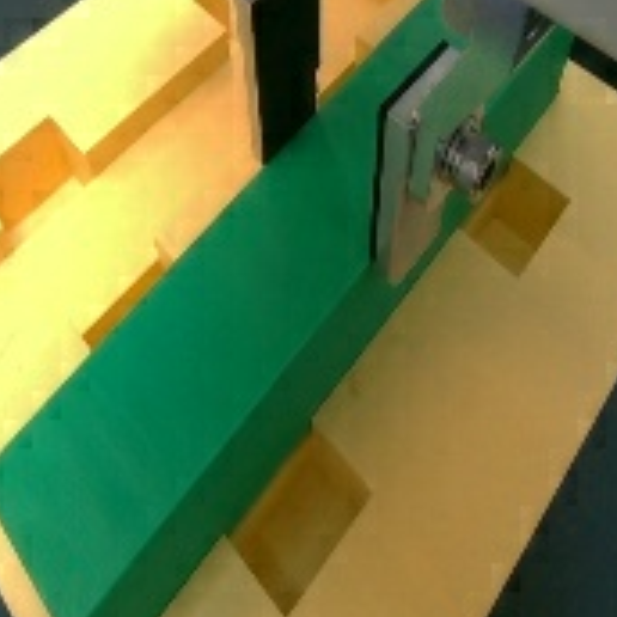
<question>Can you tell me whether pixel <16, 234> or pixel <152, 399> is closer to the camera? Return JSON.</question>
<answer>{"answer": "pixel <152, 399>"}</answer>
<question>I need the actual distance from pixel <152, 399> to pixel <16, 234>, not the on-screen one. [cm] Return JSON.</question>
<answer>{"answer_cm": 12.5}</answer>
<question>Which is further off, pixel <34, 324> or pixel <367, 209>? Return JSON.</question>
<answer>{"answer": "pixel <34, 324>"}</answer>
